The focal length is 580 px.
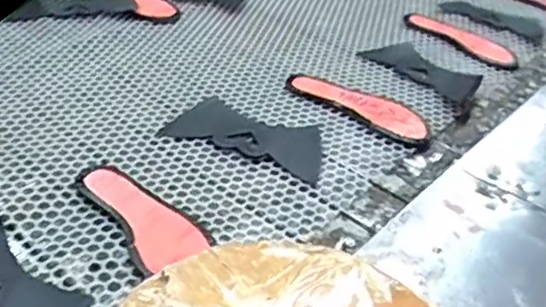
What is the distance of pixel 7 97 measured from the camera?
2.554 ft

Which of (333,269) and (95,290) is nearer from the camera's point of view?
(333,269)

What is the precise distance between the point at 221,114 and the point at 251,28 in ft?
0.923

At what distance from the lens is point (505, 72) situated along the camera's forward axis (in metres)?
0.912

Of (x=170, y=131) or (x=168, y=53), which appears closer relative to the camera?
(x=170, y=131)

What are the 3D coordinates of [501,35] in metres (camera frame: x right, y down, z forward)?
(0.418, -0.215, 1.023)

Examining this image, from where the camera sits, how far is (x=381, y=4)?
1.111m

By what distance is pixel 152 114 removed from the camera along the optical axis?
0.773m

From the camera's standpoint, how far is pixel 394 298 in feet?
1.384

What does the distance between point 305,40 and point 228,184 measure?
0.390 m

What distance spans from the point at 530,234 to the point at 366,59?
42.6 centimetres

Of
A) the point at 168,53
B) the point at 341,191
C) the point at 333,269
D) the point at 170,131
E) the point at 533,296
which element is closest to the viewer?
the point at 333,269

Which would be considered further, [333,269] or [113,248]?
[113,248]

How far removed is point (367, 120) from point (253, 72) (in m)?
0.208

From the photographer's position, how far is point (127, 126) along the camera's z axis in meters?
0.747

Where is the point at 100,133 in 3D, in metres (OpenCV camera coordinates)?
(-0.214, -0.026, 0.734)

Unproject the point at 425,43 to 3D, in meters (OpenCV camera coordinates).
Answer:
(0.263, -0.189, 0.974)

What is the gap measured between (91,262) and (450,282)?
0.337 meters

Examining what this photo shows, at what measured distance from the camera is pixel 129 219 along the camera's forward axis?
602 mm

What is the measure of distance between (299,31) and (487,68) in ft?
1.066

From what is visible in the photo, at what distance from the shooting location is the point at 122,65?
2.886 feet

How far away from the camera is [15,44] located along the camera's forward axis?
89.8cm

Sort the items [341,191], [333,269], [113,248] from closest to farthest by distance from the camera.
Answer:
[333,269] < [113,248] < [341,191]
